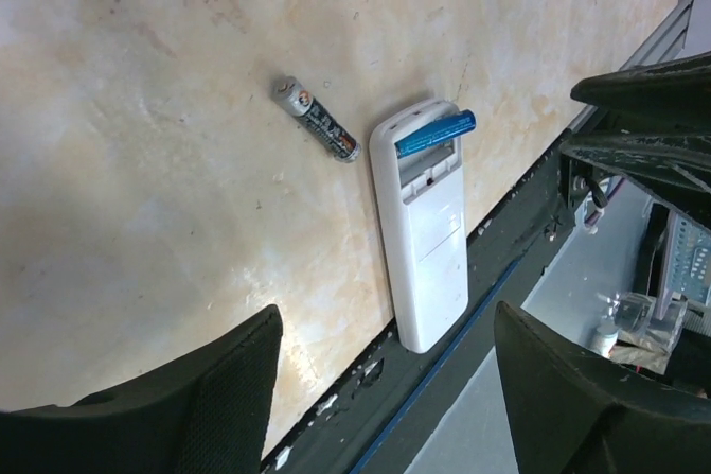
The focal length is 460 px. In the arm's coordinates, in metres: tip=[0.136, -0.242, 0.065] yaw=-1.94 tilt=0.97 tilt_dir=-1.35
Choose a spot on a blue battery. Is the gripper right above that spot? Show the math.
Blue battery: pixel (447, 127)
Going straight down, the gripper lands at: (282, 268)
Offset right in the image ≈ 0.080 m
Offset up in the image ≈ 0.049 m
Image right, in the arm's axes = (cos(yaw), sin(yaw)) = (cos(-1.94), sin(-1.94)) = (-0.361, -0.933)
Image up, in the arm's axes = (-sin(yaw), cos(yaw)) = (0.933, -0.361)
Move = offset right × image right + offset up × image up = 0.080 × (-0.361, -0.933) + 0.049 × (0.933, -0.361) = (0.017, -0.092) m
New position = tip + move = (0.136, -0.242) + (0.017, -0.092) = (0.153, -0.334) m
Length of the move = √(0.017² + (-0.092)²) = 0.094 m
Lined up (within 0.02 m)? 0.094 ≥ 0.02, so no
